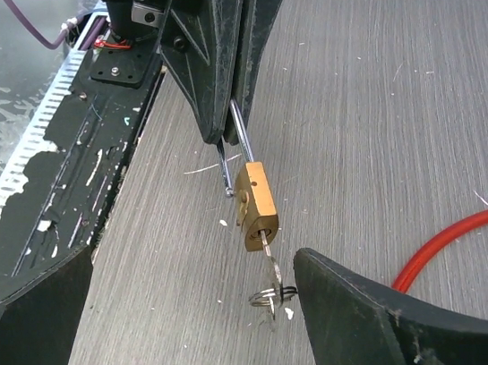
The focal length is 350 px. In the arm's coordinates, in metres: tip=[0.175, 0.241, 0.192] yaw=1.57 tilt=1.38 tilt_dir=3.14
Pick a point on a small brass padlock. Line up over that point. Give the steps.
Small brass padlock: at (257, 207)
Spot straight below the gripper: (191, 333)
Offset right in the picture ≈ 0.024 m
Offset up in the picture ≈ 0.009 m
Picture right, in the arm's axes = (cos(yaw), sin(yaw)) = (cos(1.57), sin(1.57)) = (0.001, 1.000)
Picture up, in the arm's axes = (-sin(yaw), cos(yaw)) = (-1.000, 0.001)
Move = offset right * picture right + offset up * picture up = 0.024 * (0.001, 1.000) + 0.009 * (-1.000, 0.001) = (-0.009, 0.024) m
New position = tip + move = (0.175, 0.241) + (-0.009, 0.024) = (0.166, 0.265) m
Distance to move = sqrt((-0.009)^2 + 0.024^2) = 0.026 m
Lined up to begin with (within 0.02 m)? 0.026 >= 0.02, so no
